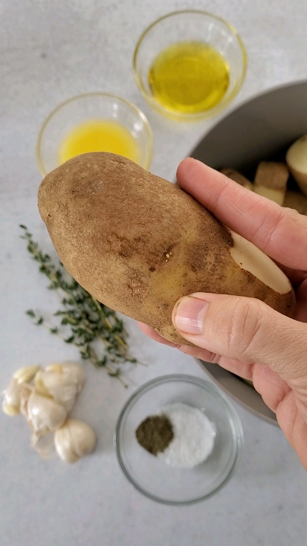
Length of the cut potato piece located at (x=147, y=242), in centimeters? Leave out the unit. 13.0
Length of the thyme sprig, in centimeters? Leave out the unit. 12.5
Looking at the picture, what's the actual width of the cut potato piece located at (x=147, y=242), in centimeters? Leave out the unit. 6.4
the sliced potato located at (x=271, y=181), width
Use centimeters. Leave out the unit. 2.5
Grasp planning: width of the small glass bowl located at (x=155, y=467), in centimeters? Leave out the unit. 8.5
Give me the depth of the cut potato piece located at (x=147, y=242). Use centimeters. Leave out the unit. 26.4
